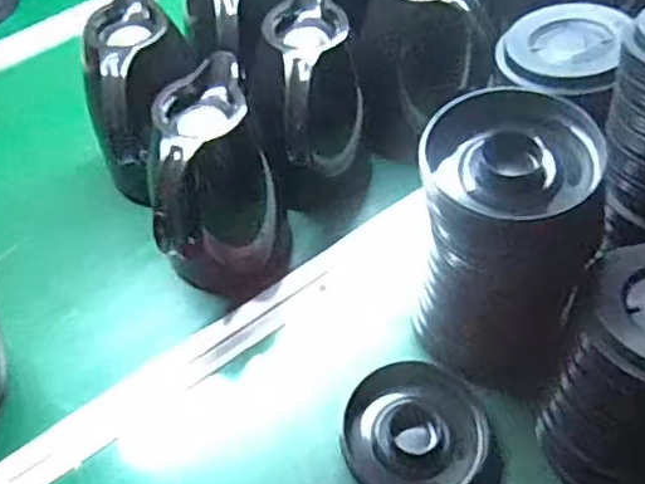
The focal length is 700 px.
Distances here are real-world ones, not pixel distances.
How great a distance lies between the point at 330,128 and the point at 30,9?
59.7 centimetres

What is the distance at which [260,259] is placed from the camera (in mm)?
712

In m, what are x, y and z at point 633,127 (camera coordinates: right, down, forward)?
(0.238, -0.088, 0.545)

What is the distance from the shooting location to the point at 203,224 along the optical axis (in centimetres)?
63.3

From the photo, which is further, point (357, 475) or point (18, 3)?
point (18, 3)

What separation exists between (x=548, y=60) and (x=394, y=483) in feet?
1.256

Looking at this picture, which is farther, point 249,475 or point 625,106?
point 249,475

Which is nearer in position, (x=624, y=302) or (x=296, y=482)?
(x=624, y=302)

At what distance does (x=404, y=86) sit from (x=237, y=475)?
0.426m

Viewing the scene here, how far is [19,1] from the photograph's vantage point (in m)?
1.021

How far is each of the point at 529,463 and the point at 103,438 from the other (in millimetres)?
368

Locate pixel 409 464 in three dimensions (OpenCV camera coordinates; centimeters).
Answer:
(7.3, 18.8, 59.8)

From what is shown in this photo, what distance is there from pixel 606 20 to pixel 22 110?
784mm

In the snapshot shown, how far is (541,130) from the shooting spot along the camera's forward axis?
0.517m

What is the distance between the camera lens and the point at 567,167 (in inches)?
19.82

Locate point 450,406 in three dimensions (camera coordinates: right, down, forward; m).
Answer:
(0.111, 0.143, 0.614)

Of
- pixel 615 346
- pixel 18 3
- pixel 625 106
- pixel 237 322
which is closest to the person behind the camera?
pixel 615 346

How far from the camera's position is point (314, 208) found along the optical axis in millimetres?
753

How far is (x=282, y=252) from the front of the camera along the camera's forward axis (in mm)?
740

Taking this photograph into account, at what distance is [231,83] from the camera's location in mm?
597

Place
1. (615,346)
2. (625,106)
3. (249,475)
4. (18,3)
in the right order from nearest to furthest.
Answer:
(615,346) → (625,106) → (249,475) → (18,3)

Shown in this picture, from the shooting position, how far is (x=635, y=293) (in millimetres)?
498

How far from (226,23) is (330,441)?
40.2 cm
